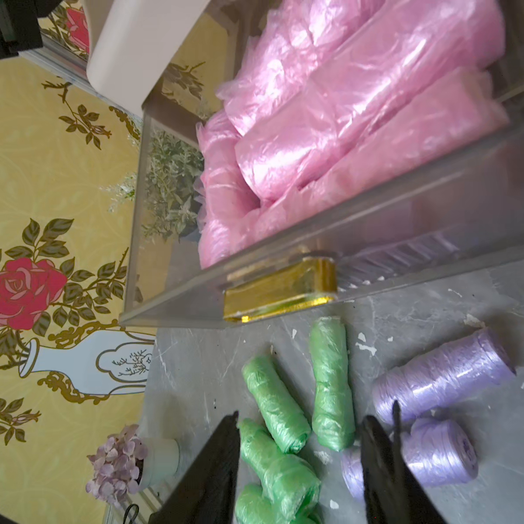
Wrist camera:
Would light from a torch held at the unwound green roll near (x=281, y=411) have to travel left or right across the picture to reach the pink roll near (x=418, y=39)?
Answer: right
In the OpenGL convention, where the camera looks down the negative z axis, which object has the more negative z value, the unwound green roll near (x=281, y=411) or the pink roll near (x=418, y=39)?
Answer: the unwound green roll
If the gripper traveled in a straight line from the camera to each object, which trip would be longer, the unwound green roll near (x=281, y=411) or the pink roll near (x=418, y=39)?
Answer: the unwound green roll
